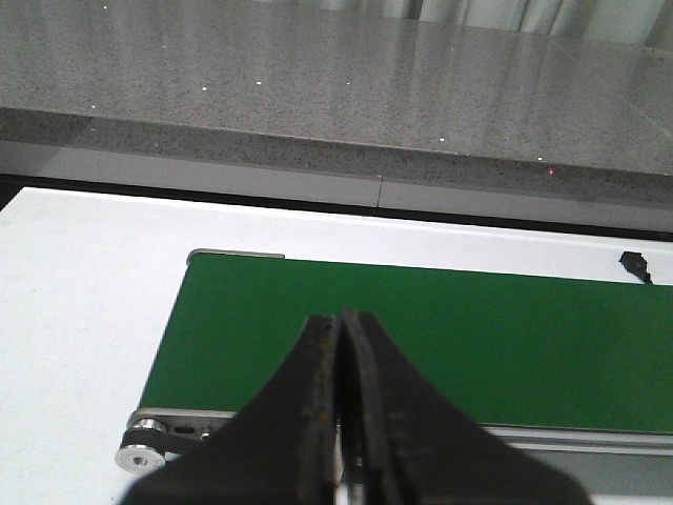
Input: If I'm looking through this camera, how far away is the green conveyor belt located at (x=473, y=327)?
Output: Roughly 0.388 m from the viewpoint.
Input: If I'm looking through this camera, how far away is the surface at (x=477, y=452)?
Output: Roughly 0.063 m from the viewpoint.
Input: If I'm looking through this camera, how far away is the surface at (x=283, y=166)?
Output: Roughly 0.588 m from the viewpoint.
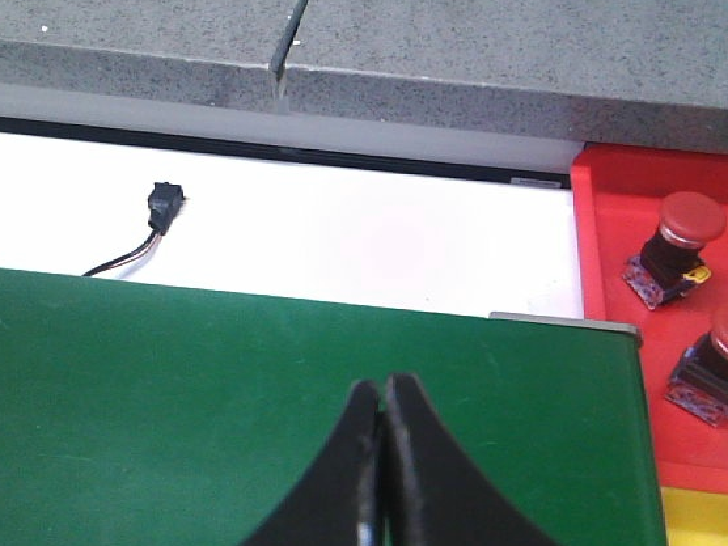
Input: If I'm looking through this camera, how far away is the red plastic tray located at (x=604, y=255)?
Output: Roughly 0.450 m from the viewpoint.
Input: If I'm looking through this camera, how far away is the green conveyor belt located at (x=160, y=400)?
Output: Roughly 0.313 m from the viewpoint.
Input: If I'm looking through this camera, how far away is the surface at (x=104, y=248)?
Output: Roughly 0.458 m from the viewpoint.
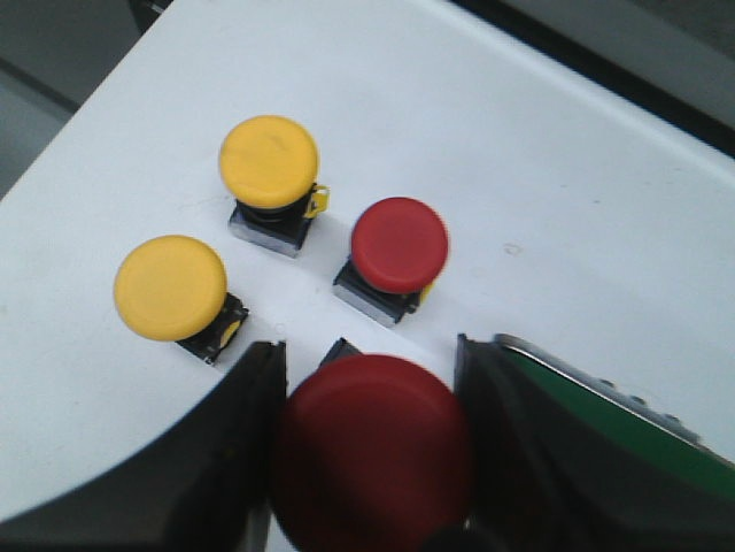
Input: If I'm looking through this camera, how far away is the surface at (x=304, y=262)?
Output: Roughly 0.284 m from the viewpoint.
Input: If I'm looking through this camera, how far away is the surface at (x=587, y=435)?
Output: Roughly 0.085 m from the viewpoint.
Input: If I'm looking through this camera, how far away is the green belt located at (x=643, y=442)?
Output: Roughly 0.205 m from the viewpoint.
